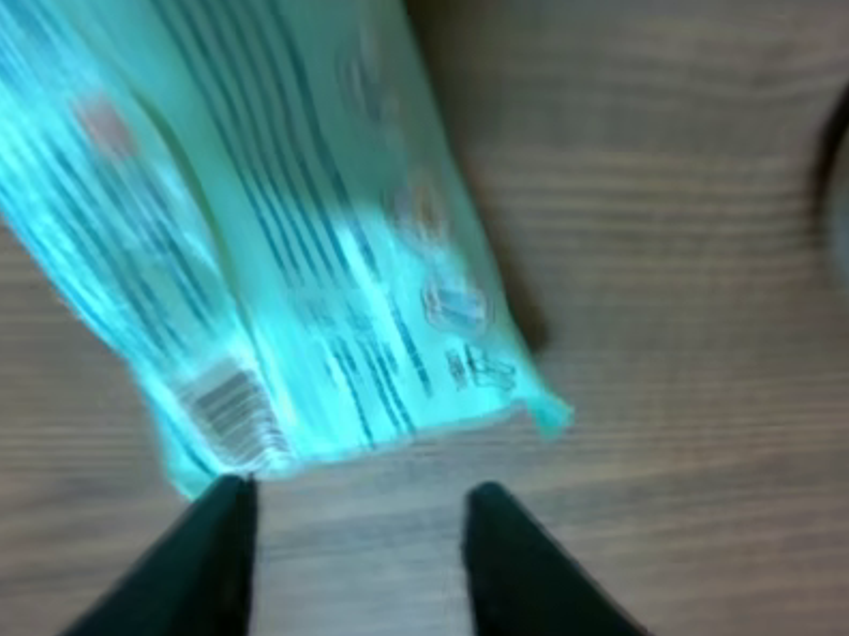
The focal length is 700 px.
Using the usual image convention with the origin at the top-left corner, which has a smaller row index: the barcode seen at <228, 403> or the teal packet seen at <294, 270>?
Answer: The teal packet
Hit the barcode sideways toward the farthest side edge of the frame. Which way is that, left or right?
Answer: Right
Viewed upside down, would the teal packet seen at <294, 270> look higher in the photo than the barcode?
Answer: No
